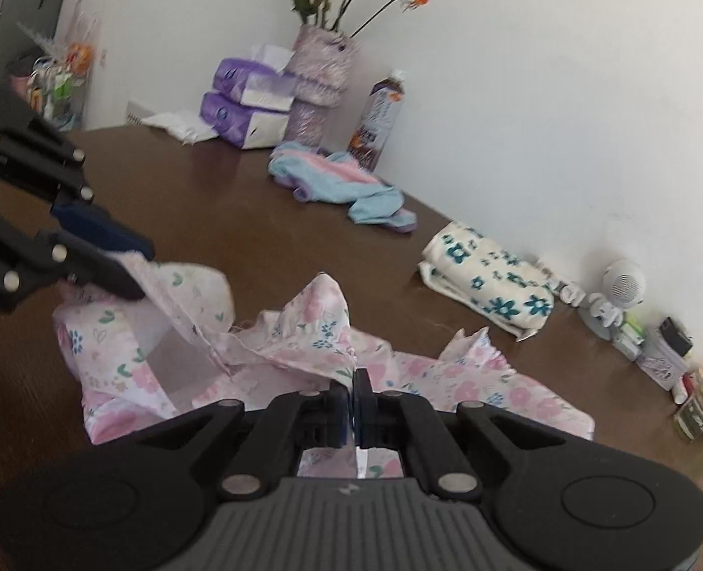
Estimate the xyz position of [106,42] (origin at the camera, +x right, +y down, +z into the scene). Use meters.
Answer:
(-1.093, -1.086, 1.111)

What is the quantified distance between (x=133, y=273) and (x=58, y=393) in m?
0.10

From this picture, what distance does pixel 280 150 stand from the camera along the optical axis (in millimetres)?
565

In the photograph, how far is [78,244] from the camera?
0.13 meters

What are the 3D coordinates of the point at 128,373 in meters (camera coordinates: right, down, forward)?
(-0.101, 0.040, 0.142)

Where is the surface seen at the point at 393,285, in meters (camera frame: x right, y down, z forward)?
(0.045, -0.001, 0.397)

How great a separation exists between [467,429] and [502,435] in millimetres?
12

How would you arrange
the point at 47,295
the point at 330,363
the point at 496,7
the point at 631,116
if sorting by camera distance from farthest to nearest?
1. the point at 496,7
2. the point at 631,116
3. the point at 47,295
4. the point at 330,363

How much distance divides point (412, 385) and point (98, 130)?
0.59 meters

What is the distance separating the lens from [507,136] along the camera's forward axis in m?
0.57

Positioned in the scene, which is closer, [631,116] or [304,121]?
[631,116]

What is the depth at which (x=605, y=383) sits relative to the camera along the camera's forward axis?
404 mm

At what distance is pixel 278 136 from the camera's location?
61.7 centimetres

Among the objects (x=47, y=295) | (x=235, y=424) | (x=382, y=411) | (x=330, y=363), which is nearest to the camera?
(x=235, y=424)

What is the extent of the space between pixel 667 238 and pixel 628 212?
9.2cm

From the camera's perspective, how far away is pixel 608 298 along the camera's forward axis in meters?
0.52

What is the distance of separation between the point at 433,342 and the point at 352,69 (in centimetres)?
59.5

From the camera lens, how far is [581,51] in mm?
443

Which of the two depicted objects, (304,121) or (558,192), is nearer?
(558,192)

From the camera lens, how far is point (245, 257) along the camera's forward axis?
13.42 inches

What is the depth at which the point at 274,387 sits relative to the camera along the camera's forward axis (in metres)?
0.14

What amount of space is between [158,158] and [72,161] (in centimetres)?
34.1

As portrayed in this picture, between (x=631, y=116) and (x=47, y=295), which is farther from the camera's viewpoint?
(x=631, y=116)
